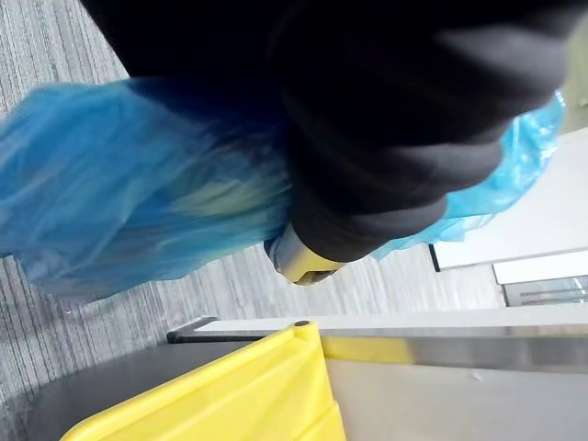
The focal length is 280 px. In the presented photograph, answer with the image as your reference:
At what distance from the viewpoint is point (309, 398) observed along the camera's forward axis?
13.38 inches

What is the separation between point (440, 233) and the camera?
0.382 ft

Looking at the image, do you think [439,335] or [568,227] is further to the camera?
[568,227]

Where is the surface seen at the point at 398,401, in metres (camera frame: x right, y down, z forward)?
(0.112, 0.196, 0.316)

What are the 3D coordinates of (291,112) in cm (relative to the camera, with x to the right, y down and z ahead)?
(-0.2, -2.9, 6.8)

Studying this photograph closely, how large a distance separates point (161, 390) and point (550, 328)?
36.0cm

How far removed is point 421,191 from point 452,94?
2.5cm

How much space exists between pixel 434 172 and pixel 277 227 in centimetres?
6.1

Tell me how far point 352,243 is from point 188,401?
263 mm

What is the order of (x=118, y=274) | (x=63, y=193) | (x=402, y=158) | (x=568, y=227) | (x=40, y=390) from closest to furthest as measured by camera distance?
(x=402, y=158)
(x=63, y=193)
(x=118, y=274)
(x=40, y=390)
(x=568, y=227)

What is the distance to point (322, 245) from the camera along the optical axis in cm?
10.0

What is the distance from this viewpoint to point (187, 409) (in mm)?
258

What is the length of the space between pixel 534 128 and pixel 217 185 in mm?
134

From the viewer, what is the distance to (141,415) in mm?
239

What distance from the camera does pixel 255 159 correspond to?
0.284 feet

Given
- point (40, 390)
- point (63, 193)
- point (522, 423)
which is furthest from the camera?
point (40, 390)

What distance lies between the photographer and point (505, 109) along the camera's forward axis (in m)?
0.055

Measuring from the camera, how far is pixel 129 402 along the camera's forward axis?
0.244 metres

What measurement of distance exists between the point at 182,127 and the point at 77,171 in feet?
0.126

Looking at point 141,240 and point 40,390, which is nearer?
point 141,240

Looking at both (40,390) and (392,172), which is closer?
(392,172)

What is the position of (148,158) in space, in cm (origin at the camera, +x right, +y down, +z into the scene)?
(-4.8, -2.3, 8.8)

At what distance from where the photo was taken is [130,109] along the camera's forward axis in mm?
84
